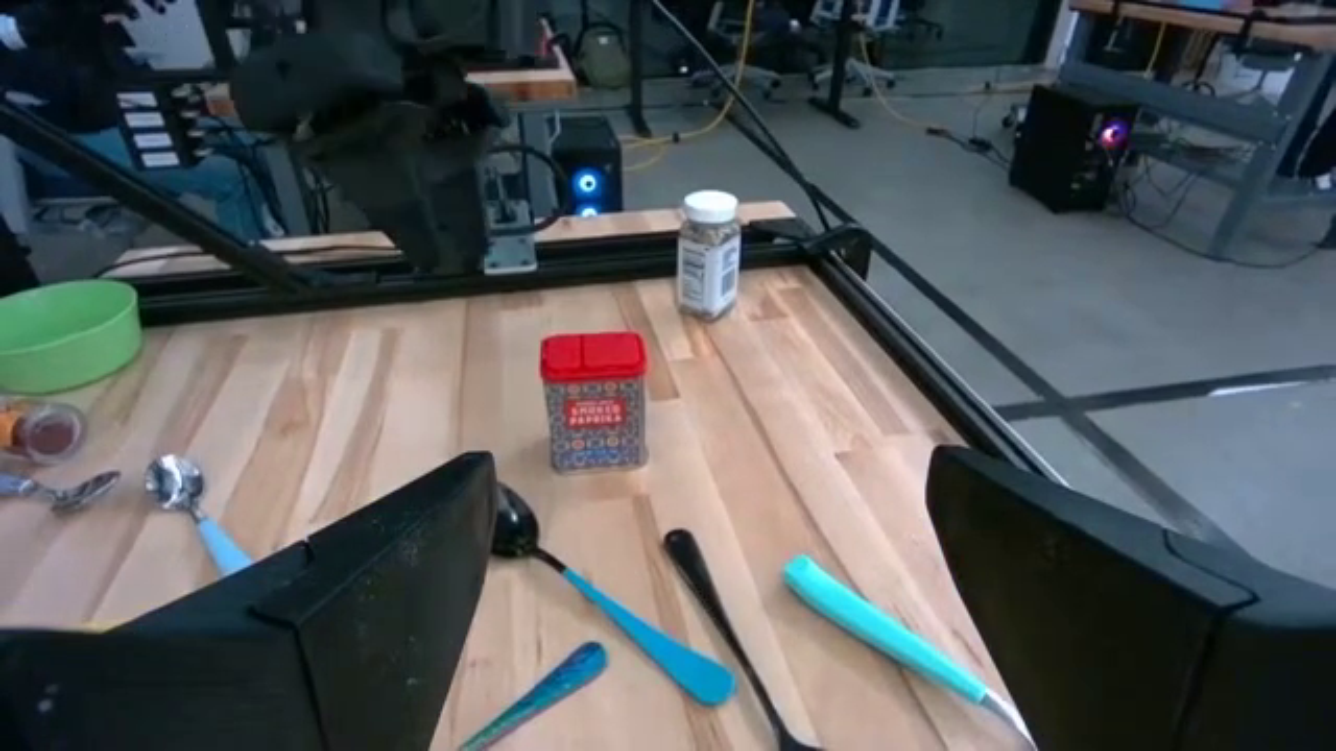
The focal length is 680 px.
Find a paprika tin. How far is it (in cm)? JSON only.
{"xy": [595, 364], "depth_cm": 41.4}
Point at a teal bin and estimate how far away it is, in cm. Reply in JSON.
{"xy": [57, 324], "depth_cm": 56.5}
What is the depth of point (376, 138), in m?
0.301
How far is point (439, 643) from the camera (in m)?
0.087
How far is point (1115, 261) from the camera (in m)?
2.749
